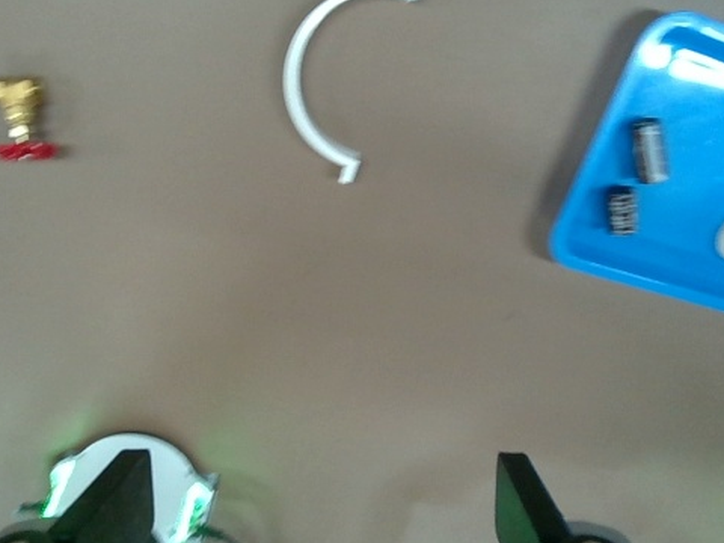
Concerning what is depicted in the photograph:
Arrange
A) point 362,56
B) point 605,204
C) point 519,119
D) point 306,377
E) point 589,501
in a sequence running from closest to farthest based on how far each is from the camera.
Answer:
point 362,56
point 519,119
point 605,204
point 306,377
point 589,501

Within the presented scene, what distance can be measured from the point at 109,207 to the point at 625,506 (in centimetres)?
77.4

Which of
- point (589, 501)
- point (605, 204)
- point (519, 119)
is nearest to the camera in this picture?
point (519, 119)

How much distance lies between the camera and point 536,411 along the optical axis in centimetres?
73.7

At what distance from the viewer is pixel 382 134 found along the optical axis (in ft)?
1.893

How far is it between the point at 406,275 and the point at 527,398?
0.235 metres

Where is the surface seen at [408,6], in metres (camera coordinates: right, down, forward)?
(0.042, -0.242, 0.529)

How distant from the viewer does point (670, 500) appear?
82.3 centimetres

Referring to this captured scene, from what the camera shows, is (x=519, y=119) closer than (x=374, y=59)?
No

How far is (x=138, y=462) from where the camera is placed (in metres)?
0.143

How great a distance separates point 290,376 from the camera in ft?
2.253

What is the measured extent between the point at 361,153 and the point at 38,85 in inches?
12.09

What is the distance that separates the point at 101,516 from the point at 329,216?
19.60 inches

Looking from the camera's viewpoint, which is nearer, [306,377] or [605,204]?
[605,204]

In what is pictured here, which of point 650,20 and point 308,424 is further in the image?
point 308,424

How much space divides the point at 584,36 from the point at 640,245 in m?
0.236

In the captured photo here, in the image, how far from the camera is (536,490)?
129mm

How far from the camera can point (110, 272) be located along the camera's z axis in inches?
24.24

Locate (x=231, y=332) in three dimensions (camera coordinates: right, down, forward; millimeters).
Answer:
(-146, 68, 656)

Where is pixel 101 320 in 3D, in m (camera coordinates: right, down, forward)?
(-0.285, 0.054, 0.639)

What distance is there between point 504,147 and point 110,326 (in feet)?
1.521

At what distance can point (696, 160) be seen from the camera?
0.611 meters

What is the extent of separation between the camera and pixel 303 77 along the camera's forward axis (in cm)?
54.8
